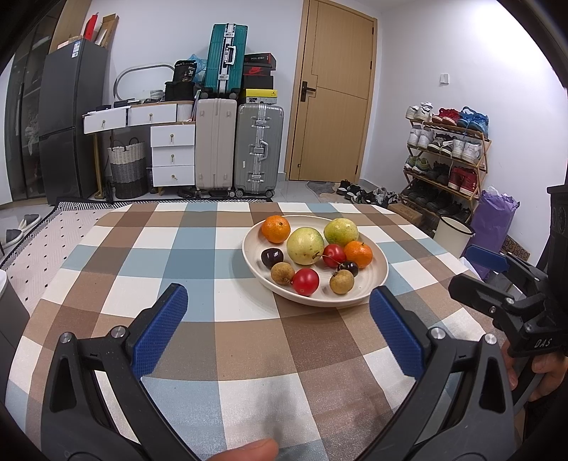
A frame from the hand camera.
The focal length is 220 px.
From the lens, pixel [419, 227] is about 174.0 cm away.
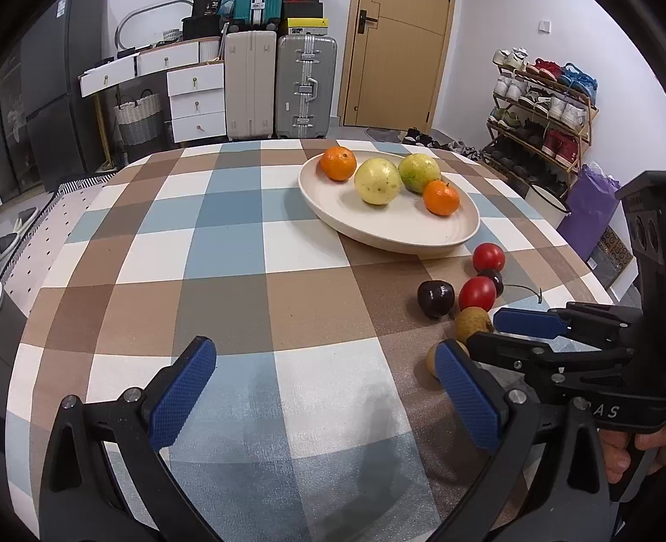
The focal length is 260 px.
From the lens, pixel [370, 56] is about 196.7 cm away.
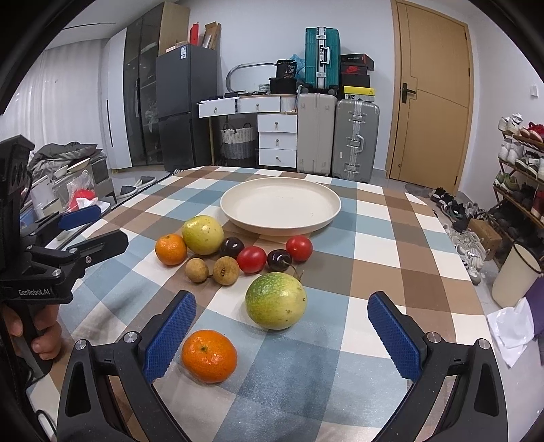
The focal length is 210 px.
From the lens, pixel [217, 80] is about 209.6 cm away.
